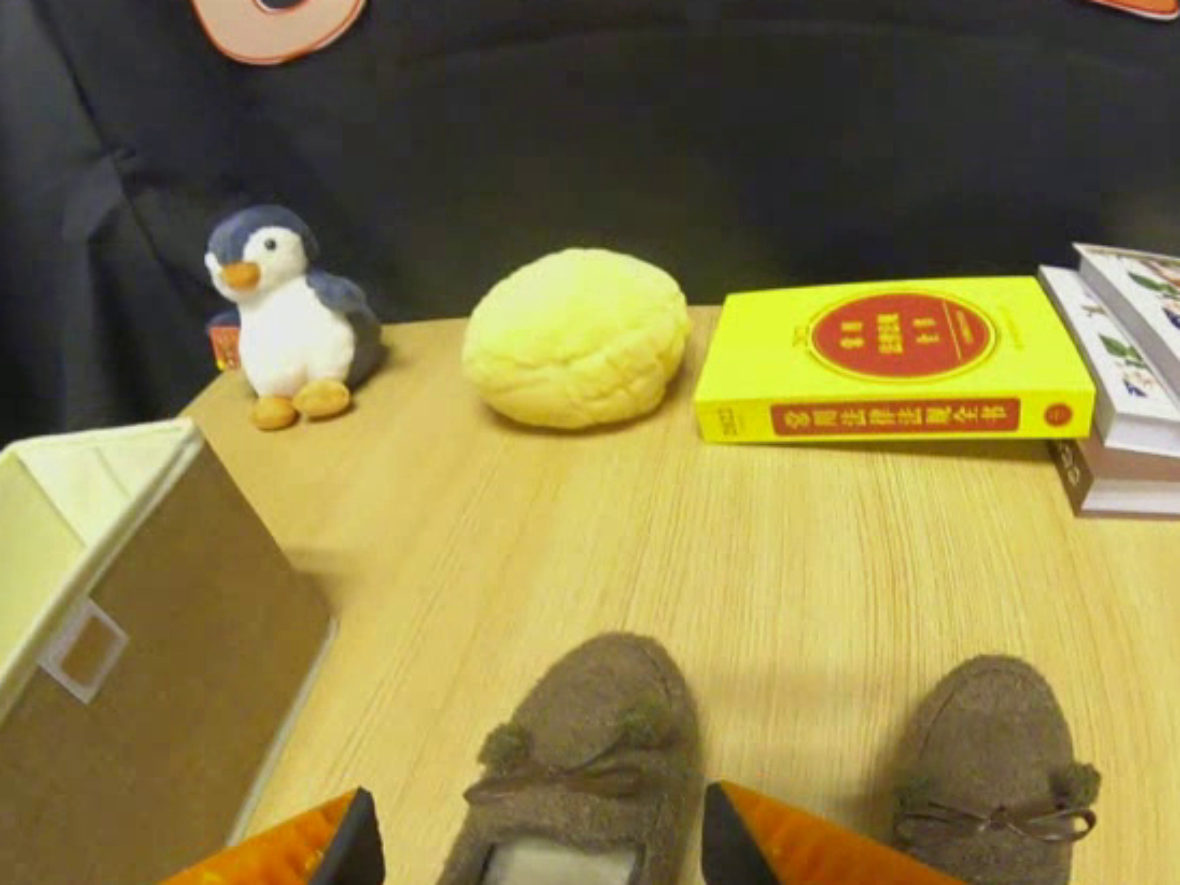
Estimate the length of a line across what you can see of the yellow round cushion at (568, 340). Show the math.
True size ≈ 15.7 cm
Endpoints: (464, 340), (690, 340)
Size in the image = 690 - 464 = 226 px
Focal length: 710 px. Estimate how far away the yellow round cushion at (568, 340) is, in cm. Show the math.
Depth = focal length × true size / size in the image = 710 × 15.7 / 226 = 49.3 cm
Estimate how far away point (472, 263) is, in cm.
77.1
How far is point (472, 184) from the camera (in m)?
0.690
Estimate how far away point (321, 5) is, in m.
0.549
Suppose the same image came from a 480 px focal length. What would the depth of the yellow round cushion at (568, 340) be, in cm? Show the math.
Depth = focal length × true size / size in the image = 480 × 15.7 / 226 = 33.3 cm
